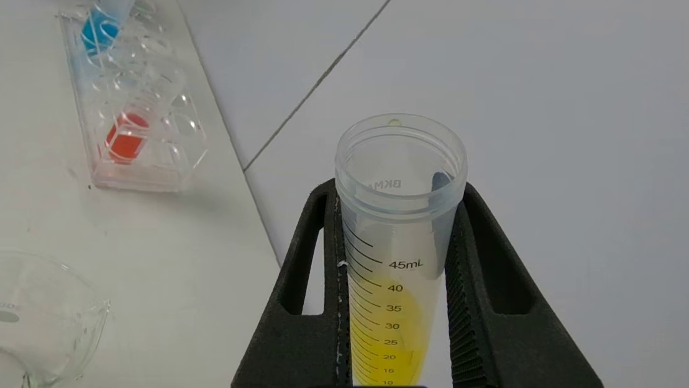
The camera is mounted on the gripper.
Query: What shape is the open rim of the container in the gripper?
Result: The open rim is round.
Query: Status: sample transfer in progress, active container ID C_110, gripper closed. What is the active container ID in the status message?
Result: C_110
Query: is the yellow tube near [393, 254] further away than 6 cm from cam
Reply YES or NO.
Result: YES.
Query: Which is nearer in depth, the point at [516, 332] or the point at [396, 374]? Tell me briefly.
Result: It looks like the point at [516, 332] is nearer.
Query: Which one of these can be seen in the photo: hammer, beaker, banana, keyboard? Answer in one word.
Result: Beaker
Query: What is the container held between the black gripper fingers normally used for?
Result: It is normally used for holding and measuring liquid samples.
